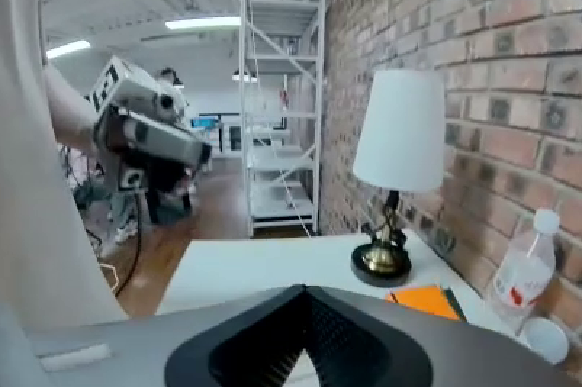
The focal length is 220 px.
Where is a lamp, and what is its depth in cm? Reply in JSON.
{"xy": [401, 147], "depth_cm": 30.3}
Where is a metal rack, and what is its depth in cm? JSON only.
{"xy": [280, 13], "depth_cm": 151.1}
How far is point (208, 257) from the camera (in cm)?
46.5
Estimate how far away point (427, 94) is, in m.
0.284
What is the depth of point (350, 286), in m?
0.400
